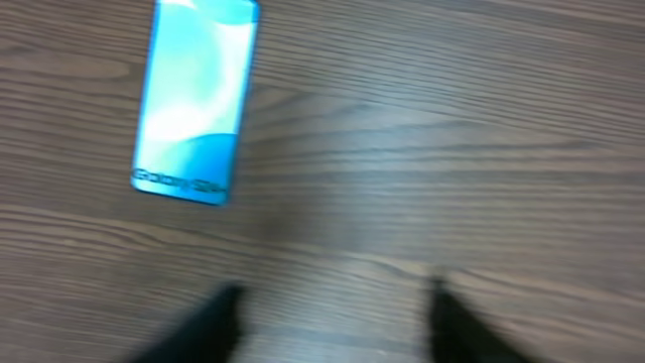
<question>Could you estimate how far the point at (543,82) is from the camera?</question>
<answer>10.2in</answer>
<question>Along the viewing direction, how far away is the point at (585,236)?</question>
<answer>10.8in</answer>
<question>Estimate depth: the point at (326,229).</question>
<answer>10.5in</answer>
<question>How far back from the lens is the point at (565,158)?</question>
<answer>10.5in</answer>
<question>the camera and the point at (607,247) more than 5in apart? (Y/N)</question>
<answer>Y</answer>
